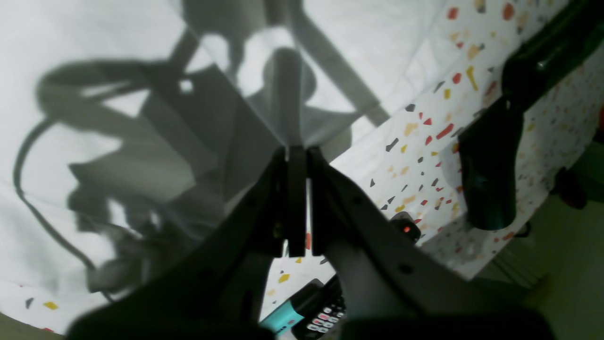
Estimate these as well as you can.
please estimate depth for pixel x=16, y=120
Roughly is fine. Say it as you would aloud.

twelve centimetres

Report the point-to-point distance between pixel x=478, y=24 and pixel x=223, y=163. Roughly is fine. Say it as you would aloud.

twenty-two centimetres

I'd like the distance from the camera to pixel x=41, y=253. Roughly is fine. Say it as you would aloud.

fifteen centimetres

Compared with pixel x=81, y=153, is pixel x=494, y=61 closer to the camera?

no

Compute the norm of the vector from pixel x=81, y=153 to pixel x=93, y=208. Roughly is fine. Say it as you would aloud.

three centimetres

Need depth of pixel x=223, y=163 from the camera. Roughly is fine. Say it as you would aloud.

sixteen centimetres

Which is further off, pixel x=93, y=208 or pixel x=478, y=24?

pixel x=478, y=24

